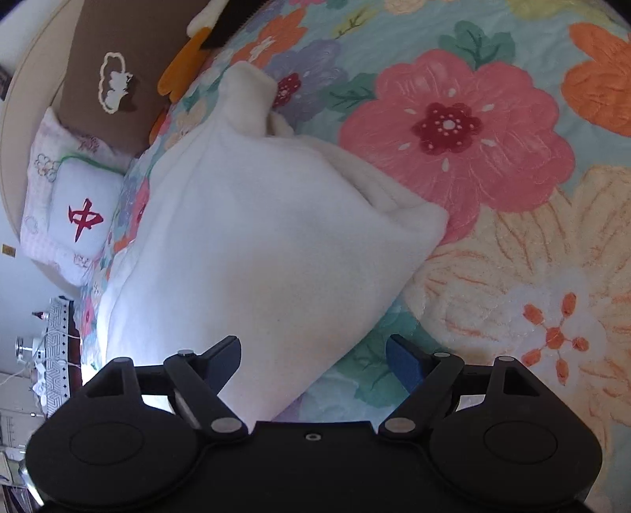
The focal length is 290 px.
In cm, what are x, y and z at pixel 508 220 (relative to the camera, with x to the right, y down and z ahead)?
(9.8, -2.7, 12.1)

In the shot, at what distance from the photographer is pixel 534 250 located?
0.360 feet

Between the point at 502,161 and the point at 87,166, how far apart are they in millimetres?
903

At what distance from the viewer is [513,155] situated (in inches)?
4.85

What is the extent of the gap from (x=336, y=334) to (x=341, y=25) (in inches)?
13.13

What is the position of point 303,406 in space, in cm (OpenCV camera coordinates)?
(-0.5, 8.4, 17.7)

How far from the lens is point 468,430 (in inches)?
2.01

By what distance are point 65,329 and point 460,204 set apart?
1.79 m

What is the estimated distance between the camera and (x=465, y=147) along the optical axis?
0.489 ft

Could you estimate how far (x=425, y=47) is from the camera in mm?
176

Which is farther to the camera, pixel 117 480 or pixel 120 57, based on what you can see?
pixel 120 57

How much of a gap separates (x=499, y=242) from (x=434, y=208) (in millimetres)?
41

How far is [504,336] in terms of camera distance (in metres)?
0.11

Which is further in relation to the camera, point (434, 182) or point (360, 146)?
point (360, 146)

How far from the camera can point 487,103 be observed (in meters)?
0.14

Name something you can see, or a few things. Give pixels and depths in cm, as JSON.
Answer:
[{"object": "bed", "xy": [493, 237], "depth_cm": 12.5}]

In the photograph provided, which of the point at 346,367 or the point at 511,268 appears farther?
the point at 346,367

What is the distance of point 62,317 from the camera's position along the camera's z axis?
3.905ft
